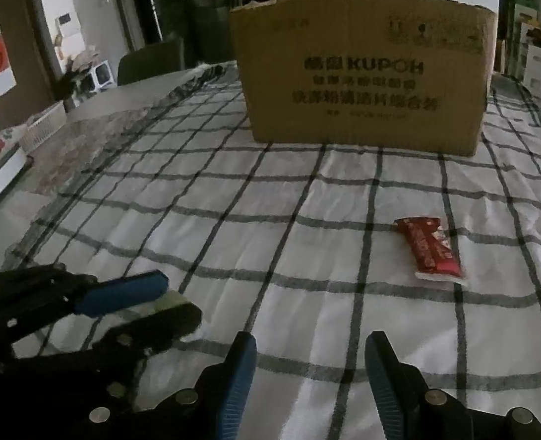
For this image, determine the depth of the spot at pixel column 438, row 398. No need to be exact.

3 in

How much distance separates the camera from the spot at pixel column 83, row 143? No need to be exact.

21 in

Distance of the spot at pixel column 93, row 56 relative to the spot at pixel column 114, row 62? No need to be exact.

8 in

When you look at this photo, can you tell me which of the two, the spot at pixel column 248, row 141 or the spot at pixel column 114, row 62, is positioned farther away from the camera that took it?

the spot at pixel column 114, row 62

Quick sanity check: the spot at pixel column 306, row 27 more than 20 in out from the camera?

no

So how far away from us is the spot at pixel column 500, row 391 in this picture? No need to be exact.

4 in

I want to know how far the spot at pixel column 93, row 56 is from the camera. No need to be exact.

70 in

